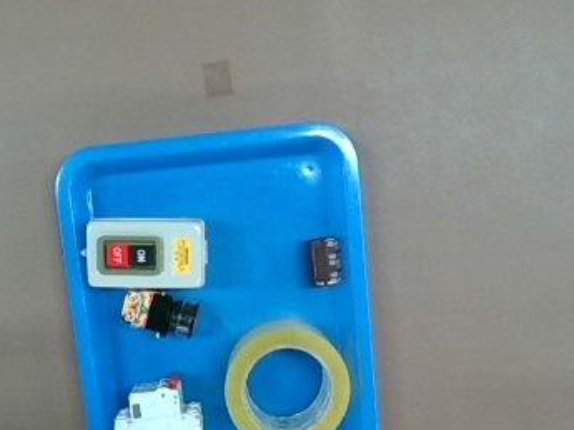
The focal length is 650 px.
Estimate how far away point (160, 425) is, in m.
0.58
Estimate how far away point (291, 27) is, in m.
0.56
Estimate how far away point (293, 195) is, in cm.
58.4
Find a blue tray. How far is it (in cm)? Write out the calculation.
Location: (273, 189)
Opposite edges: (76, 332), (367, 302)
Size in pixels = √((367 − 76)² + (332 − 302)²) = 293 px
Physical size ≈ 26.0 cm
Depth = focal length × physical size / size in pixels = 650 × 26.0 / 293 = 57.7 cm
